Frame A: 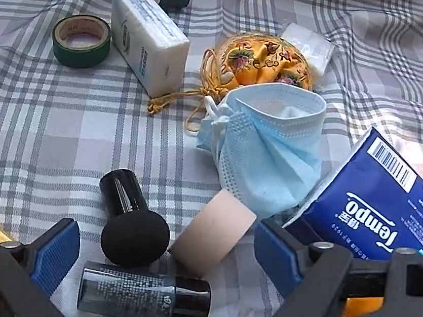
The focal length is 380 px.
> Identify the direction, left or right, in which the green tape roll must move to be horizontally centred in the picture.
right
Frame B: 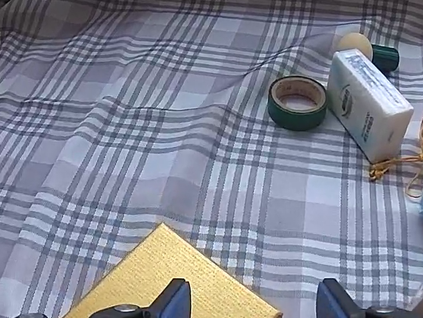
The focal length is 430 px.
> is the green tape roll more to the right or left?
right
